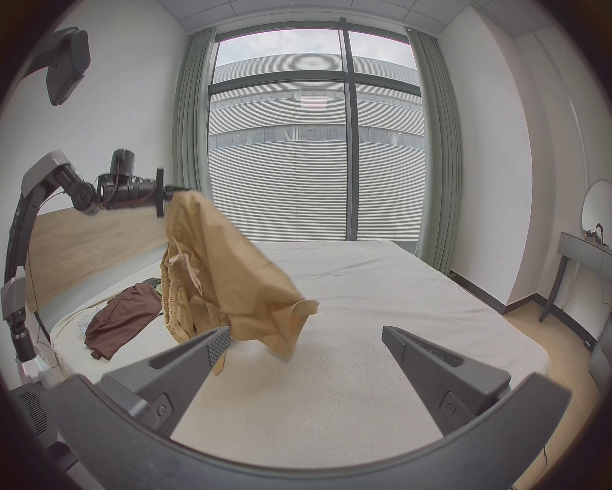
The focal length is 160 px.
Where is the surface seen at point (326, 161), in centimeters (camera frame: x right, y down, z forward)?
(19.3, -79.1, 145.6)

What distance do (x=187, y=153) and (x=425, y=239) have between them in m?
2.365

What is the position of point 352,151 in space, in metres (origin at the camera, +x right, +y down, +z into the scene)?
(0.405, -0.826, 1.297)

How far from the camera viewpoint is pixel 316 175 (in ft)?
4.881

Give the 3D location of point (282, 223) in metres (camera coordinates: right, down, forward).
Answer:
(-0.228, -0.215, 1.593)

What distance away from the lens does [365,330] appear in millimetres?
449

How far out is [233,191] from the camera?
4.868 ft

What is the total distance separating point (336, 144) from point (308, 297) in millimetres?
1431

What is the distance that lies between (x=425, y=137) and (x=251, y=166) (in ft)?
5.599

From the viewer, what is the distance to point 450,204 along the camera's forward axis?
126.8 cm

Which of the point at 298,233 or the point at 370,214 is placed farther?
the point at 298,233

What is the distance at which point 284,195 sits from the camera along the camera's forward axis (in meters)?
1.526

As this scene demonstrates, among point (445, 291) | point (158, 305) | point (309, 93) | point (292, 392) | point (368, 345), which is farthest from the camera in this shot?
point (309, 93)

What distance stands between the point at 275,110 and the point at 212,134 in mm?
667

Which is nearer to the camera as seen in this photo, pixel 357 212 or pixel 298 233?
pixel 357 212

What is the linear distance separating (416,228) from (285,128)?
161.9cm

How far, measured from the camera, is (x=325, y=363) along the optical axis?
35.0 cm

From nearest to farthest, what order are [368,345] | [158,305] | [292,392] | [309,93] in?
1. [292,392]
2. [368,345]
3. [158,305]
4. [309,93]

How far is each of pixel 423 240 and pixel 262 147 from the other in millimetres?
1778

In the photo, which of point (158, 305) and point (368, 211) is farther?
point (368, 211)

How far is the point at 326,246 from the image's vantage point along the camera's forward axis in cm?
133.9

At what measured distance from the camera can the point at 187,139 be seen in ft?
3.741

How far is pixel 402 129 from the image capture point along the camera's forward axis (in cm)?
124.7
